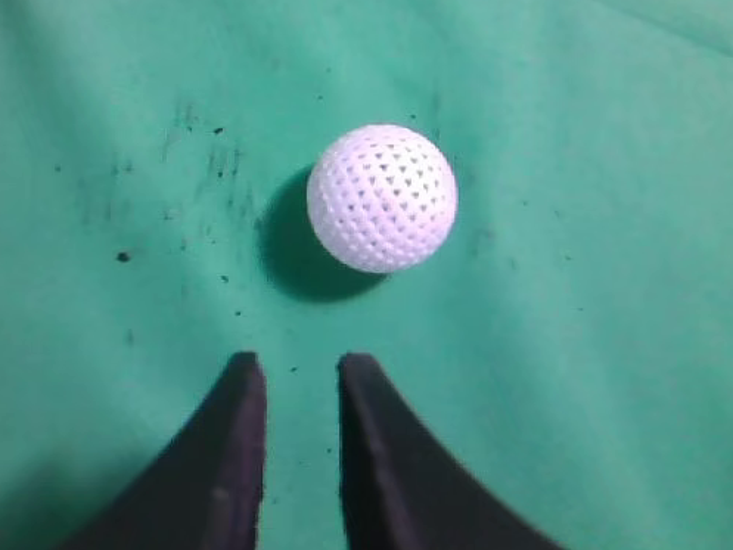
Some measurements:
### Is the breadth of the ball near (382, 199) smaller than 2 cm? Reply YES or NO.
NO.

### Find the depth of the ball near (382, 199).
Around 0.182 m.

